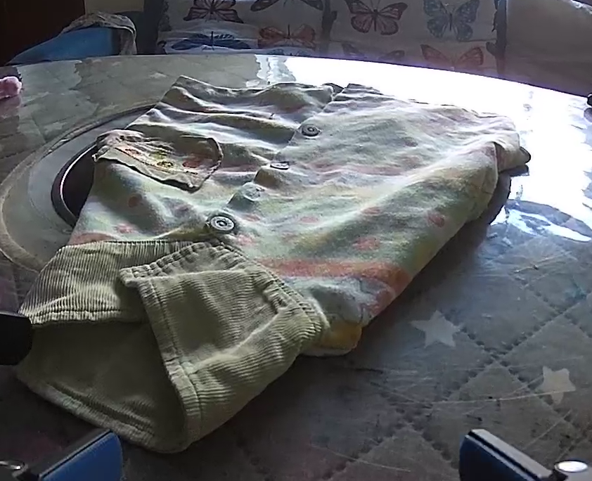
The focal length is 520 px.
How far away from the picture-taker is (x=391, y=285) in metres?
0.233

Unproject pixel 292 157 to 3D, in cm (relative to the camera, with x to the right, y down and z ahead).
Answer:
(-0.3, -6.0, 37.4)

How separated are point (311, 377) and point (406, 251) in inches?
3.20

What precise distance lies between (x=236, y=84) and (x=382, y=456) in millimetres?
465

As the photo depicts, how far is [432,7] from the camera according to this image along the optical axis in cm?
166.4

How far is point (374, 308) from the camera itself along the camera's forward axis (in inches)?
8.72

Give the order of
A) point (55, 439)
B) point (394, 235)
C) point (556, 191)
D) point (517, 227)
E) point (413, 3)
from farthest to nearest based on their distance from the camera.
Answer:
point (413, 3) → point (556, 191) → point (517, 227) → point (394, 235) → point (55, 439)

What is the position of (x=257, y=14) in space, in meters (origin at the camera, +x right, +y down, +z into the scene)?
(-0.135, -0.831, 1.778)

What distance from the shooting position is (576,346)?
0.222 m

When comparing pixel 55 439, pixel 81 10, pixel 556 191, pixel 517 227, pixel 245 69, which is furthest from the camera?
pixel 81 10

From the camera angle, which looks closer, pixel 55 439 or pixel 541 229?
pixel 55 439

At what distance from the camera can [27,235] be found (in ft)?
0.969

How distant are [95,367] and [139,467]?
0.167 ft

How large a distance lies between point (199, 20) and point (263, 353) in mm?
1865

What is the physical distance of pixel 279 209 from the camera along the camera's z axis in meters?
0.312

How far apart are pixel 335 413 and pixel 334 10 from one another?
1.810 meters

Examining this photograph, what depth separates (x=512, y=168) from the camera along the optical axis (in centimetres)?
38.9

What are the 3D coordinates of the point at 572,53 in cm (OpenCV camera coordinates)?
(99.1, -70.8, 161.3)

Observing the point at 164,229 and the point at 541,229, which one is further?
the point at 541,229

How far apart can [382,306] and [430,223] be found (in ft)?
0.204

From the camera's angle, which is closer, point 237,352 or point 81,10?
point 237,352

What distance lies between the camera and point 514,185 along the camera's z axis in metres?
0.365

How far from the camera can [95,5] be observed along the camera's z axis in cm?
204.7
